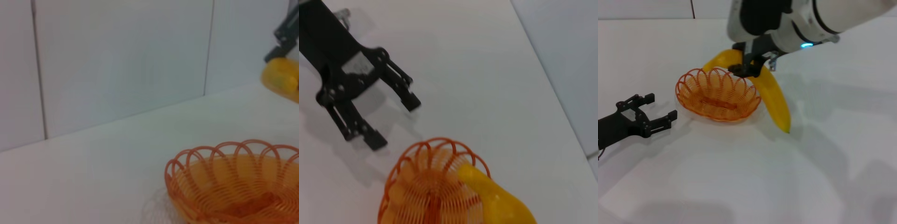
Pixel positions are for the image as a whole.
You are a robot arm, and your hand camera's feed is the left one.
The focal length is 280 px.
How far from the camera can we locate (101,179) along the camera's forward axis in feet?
1.13

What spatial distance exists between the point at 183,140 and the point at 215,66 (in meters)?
0.31

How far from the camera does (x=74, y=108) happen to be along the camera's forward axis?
1.497 feet

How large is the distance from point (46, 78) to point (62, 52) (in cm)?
4.3

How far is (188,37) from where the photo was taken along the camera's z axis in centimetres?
59.7

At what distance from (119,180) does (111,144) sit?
0.318ft

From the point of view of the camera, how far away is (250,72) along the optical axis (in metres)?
0.82

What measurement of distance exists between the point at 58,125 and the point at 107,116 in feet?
0.30

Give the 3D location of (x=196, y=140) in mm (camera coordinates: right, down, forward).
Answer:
(80, 43, 457)

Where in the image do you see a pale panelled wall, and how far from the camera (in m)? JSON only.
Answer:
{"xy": [122, 61], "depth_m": 0.494}

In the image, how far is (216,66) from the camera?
697mm

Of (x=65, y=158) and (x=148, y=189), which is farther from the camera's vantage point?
(x=65, y=158)

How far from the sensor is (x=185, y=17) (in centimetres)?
57.4

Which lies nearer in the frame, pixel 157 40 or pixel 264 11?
pixel 157 40

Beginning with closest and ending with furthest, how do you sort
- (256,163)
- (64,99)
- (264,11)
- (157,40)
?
1. (256,163)
2. (64,99)
3. (157,40)
4. (264,11)

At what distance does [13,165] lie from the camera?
1.218 ft

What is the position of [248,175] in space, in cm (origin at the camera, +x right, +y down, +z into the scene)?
(11.7, 7.2, 33.0)

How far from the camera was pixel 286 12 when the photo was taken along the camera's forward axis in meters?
0.86
